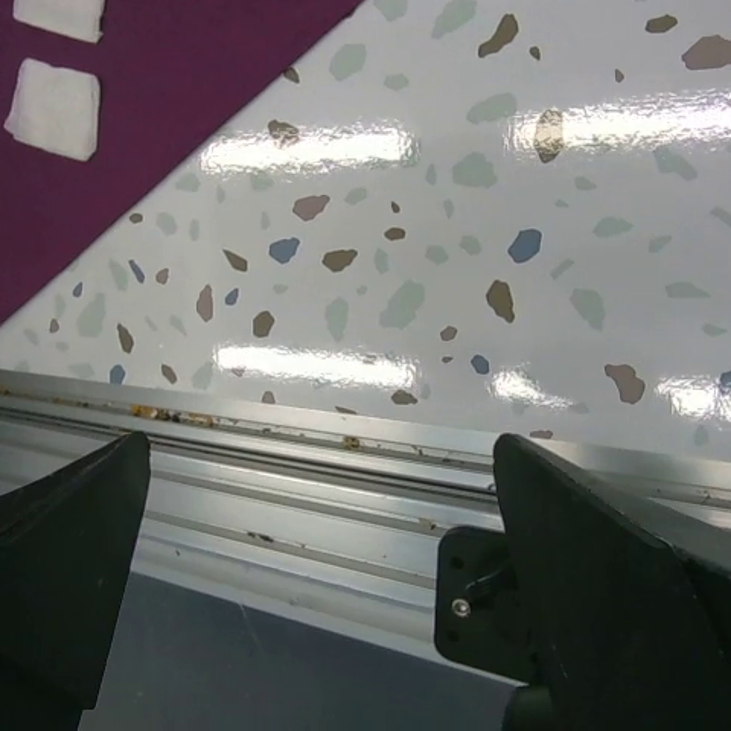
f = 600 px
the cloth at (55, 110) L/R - Left.
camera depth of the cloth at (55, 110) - 35.9 centimeters.
